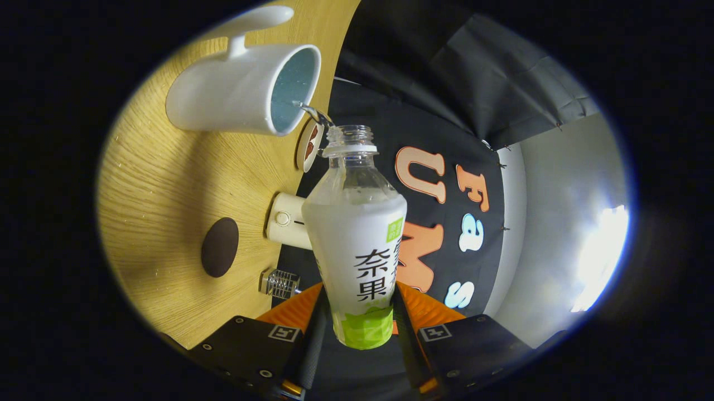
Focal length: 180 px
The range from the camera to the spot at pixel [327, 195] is 9 cm.
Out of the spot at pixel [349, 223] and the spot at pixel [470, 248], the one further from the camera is the spot at pixel [470, 248].
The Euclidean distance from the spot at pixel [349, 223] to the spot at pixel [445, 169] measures 89 cm.
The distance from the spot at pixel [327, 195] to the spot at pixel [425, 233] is 70 cm.
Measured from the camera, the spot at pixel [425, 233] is 72 cm away.
